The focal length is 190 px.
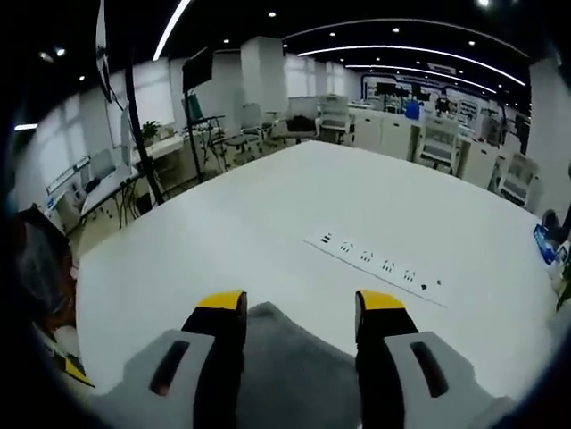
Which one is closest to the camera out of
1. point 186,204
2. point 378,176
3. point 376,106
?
point 186,204

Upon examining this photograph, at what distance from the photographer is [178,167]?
8.676 ft

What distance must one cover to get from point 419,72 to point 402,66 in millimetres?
627

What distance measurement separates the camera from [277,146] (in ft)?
12.245

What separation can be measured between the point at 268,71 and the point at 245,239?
4517 millimetres

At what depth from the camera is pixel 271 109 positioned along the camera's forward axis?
3950mm

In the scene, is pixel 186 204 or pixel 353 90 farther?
pixel 353 90

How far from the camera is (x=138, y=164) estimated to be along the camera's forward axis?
553mm

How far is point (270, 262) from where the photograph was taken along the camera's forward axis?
32.2cm

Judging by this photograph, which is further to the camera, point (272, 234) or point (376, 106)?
point (376, 106)

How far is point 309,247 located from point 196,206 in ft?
1.156

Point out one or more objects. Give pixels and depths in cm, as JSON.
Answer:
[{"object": "flush power strip", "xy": [375, 262], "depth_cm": 30.0}, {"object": "table", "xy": [223, 232], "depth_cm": 39.5}]

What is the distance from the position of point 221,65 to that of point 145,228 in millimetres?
4895

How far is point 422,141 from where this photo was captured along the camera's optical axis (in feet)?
6.121

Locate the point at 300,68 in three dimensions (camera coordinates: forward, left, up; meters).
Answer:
(4.544, -0.154, 4.260)

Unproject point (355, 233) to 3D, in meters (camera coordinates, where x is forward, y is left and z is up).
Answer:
(0.366, -0.122, -0.048)

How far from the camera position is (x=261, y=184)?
0.579 meters

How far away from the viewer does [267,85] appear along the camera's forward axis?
360.9 cm
